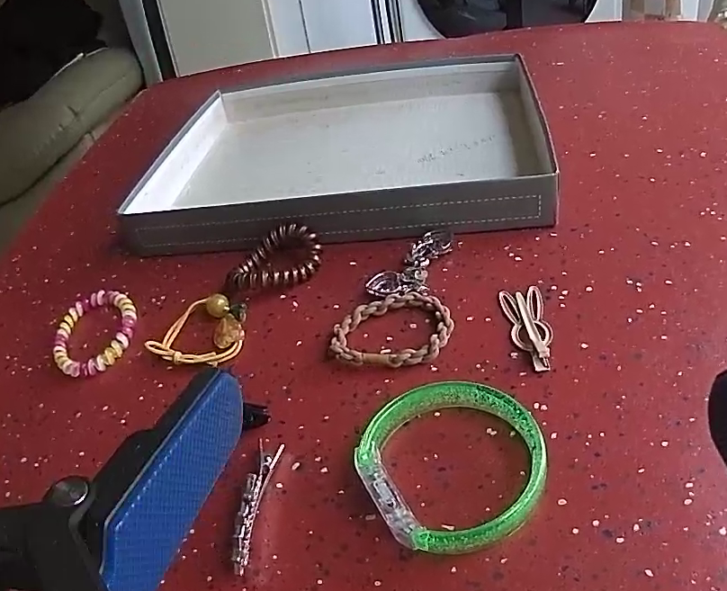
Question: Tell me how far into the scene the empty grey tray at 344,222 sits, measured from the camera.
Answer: 32.5 centimetres

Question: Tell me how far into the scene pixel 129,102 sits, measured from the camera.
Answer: 115.1 centimetres

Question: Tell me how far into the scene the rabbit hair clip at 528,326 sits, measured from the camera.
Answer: 25.4 centimetres

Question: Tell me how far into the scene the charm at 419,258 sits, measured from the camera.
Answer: 30.2 centimetres

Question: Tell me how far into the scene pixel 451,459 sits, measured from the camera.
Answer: 21.8 centimetres

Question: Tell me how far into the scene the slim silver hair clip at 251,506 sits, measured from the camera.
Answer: 21.5 centimetres

